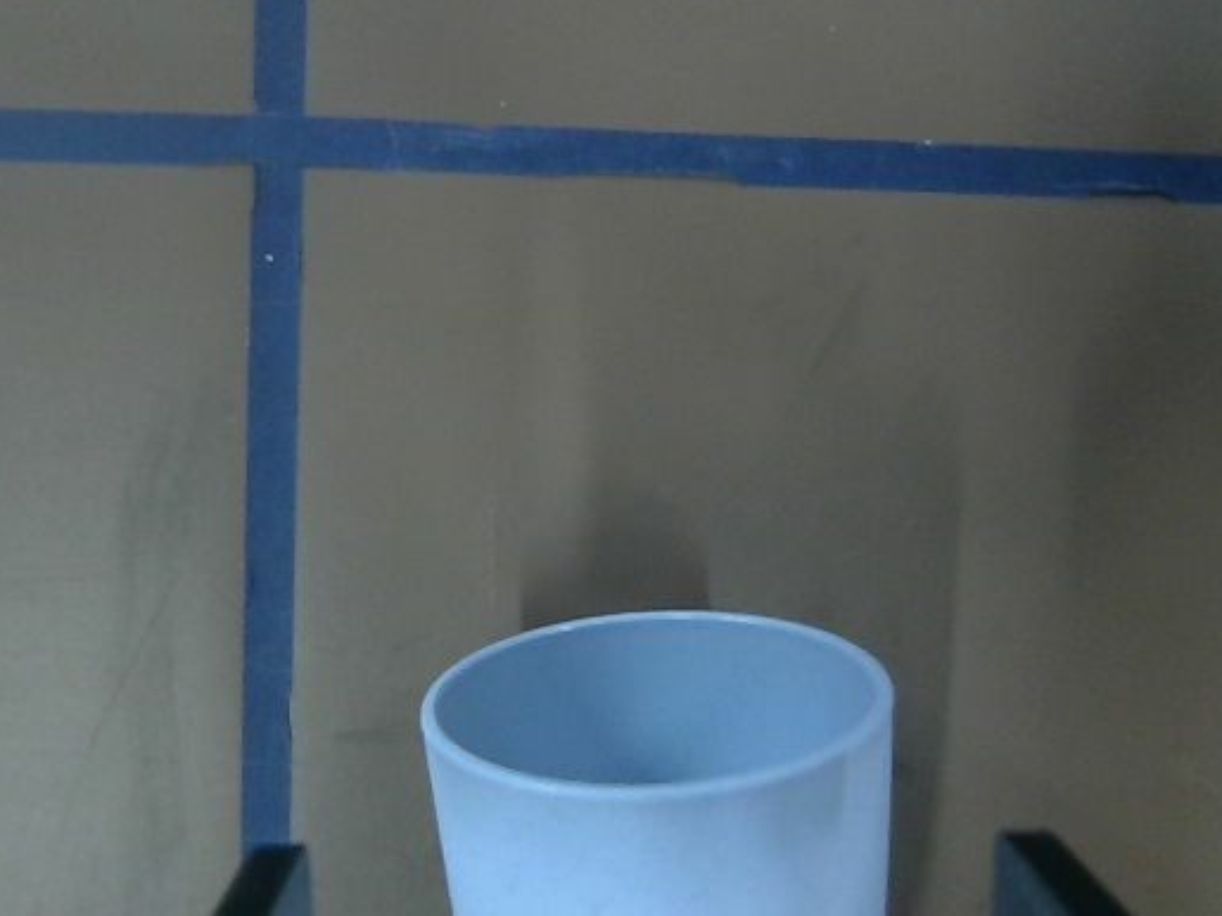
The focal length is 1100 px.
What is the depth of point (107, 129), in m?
0.21
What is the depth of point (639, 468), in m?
0.23
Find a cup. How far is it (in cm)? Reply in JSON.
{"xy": [658, 843], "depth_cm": 15.3}
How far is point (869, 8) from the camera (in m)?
0.22
